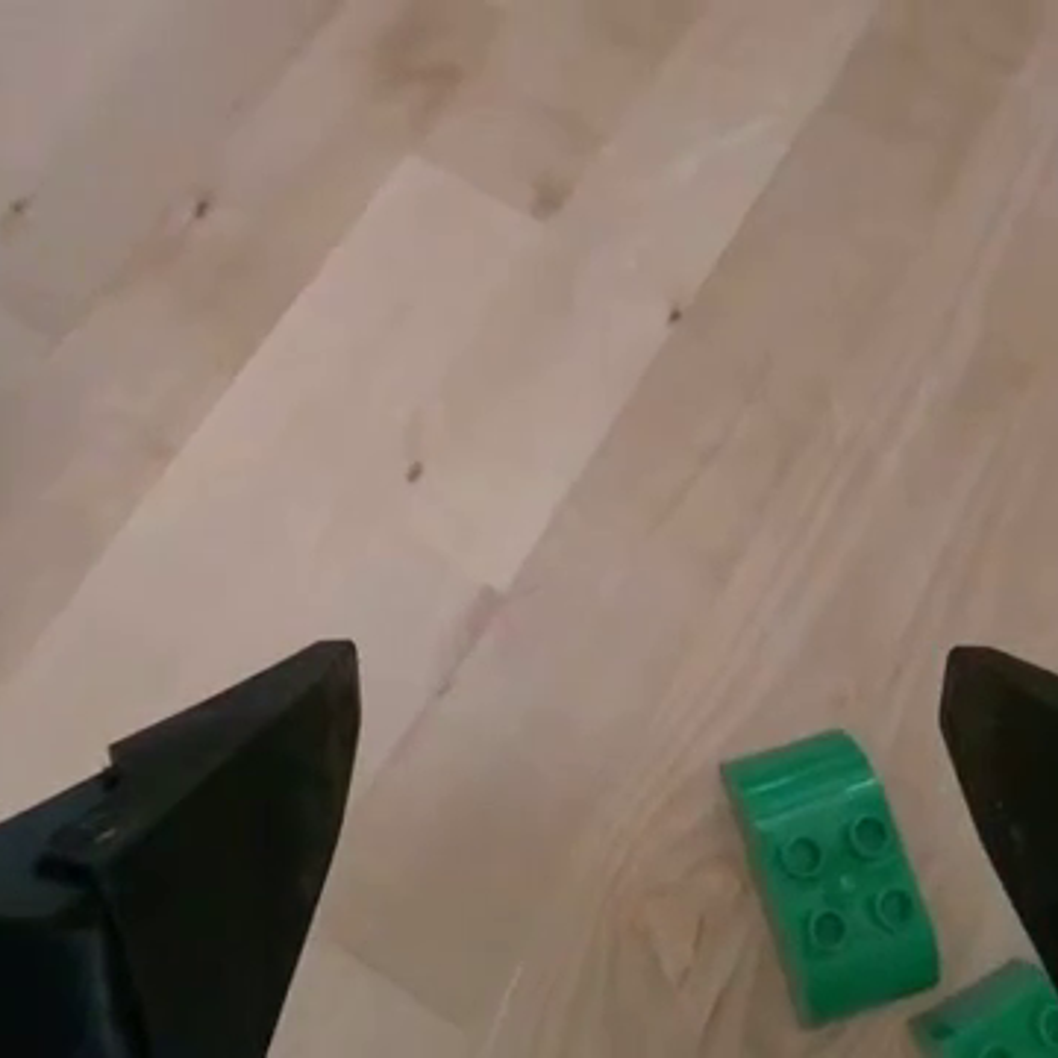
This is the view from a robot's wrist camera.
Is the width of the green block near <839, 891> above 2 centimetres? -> Yes.
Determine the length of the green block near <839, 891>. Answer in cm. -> I make the green block near <839, 891> about 5.9 centimetres.
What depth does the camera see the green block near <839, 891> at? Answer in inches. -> Approximately 8.4 inches.
